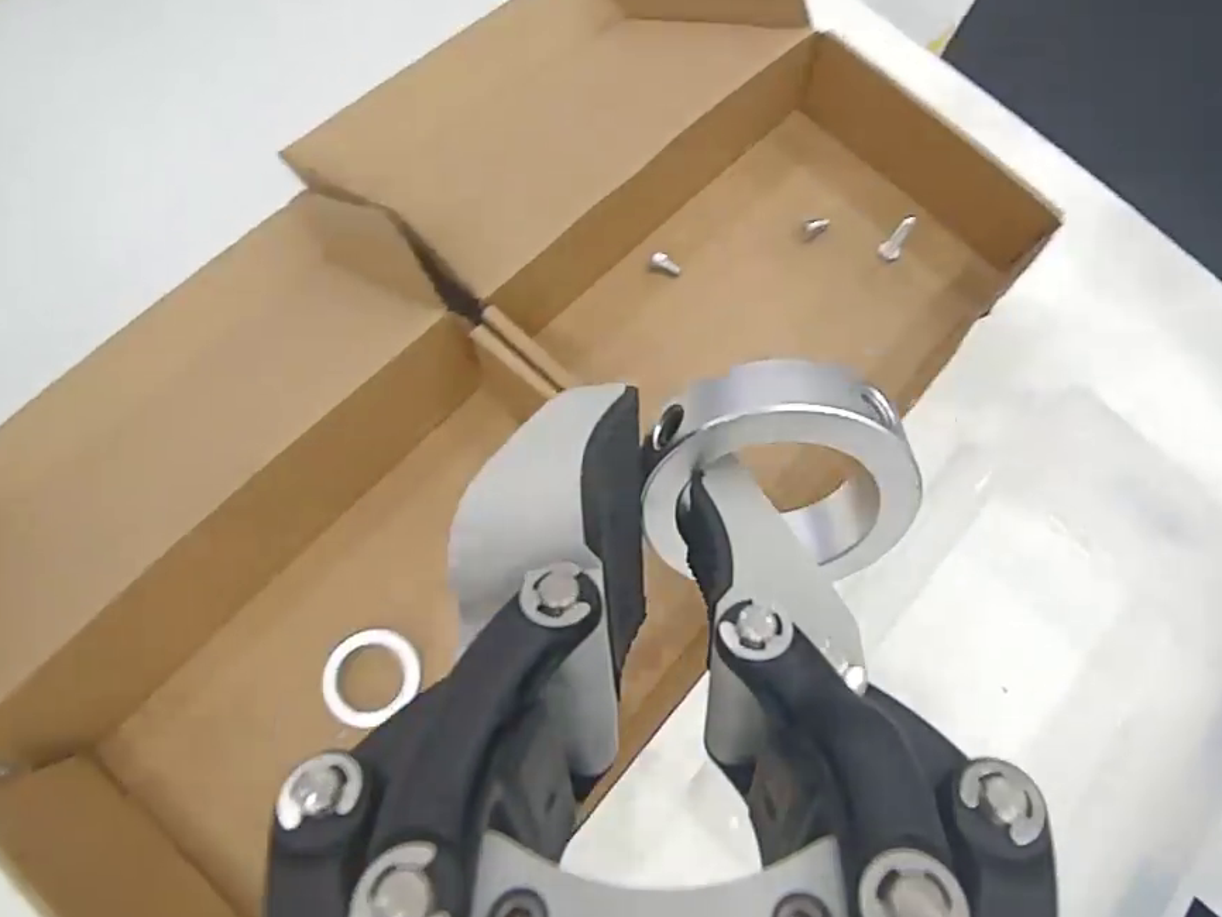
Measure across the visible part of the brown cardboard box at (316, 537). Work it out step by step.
Real span ≈ 63.7 cm
Edges: (2, 860), (811, 31)
Span in the image = sqrt((811 - 2)^2 + (860 - 31)^2) = 1158 px
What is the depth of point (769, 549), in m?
0.106
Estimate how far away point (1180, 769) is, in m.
0.371
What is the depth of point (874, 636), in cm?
40.7
